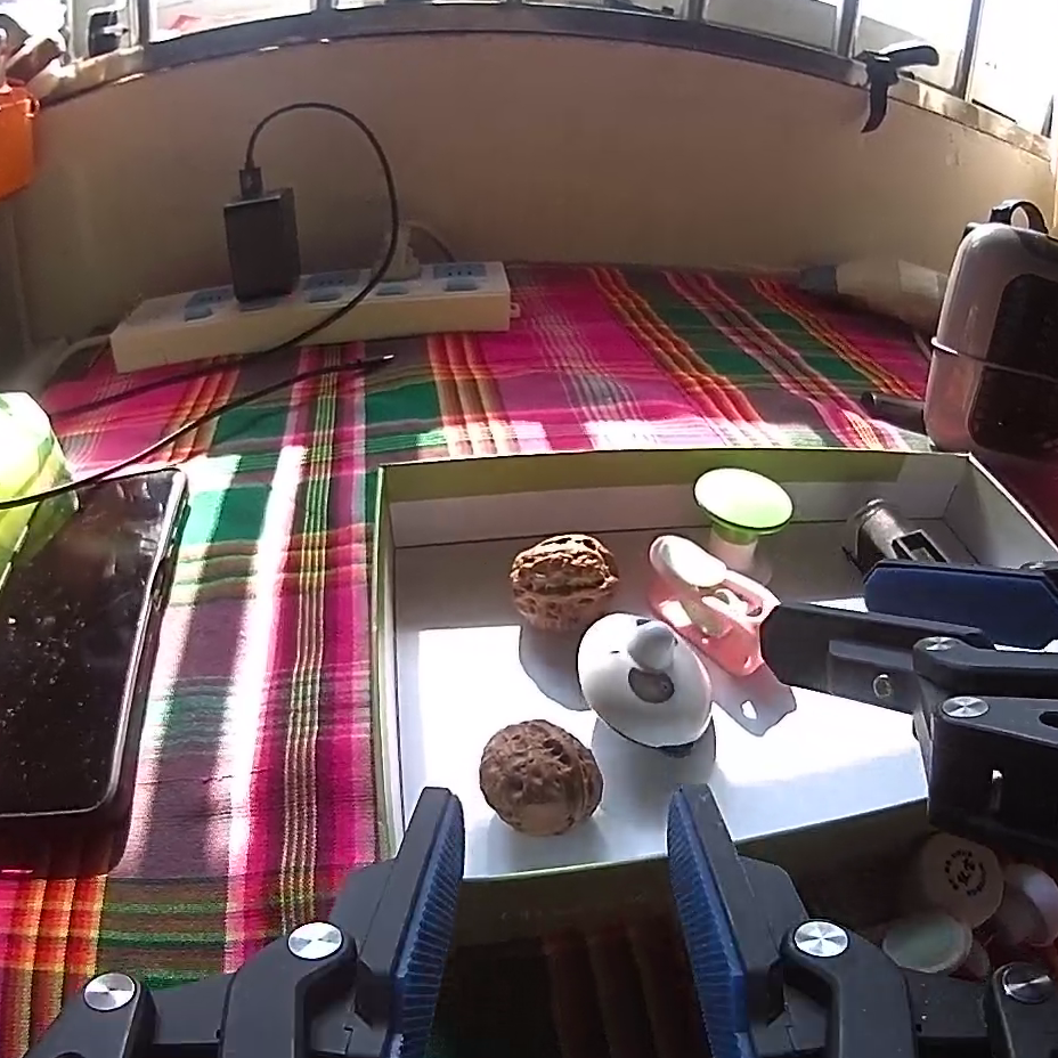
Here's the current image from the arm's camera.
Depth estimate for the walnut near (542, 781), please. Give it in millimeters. 155
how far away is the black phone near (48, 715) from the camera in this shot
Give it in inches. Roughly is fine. 7
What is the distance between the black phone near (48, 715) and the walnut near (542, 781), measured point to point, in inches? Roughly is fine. 6
